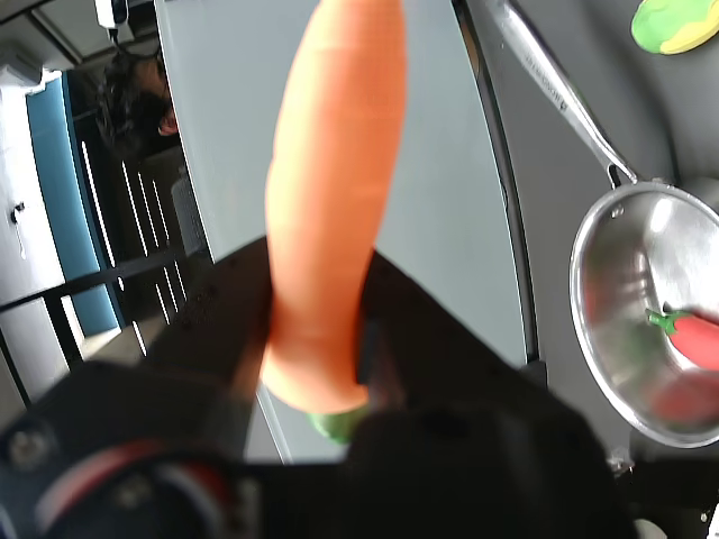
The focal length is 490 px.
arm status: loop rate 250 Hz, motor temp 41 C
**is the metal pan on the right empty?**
No, there's a red pepper with a green stem in it.

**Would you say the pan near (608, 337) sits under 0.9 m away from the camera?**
Yes.

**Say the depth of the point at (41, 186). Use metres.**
3.07 m.

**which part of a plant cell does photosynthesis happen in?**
The chloroplast

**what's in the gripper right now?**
The gripper is holding an orange carrot.

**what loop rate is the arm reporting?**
The arm is reporting a loop rate of 250 Hz.

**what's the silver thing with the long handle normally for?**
Cooking food

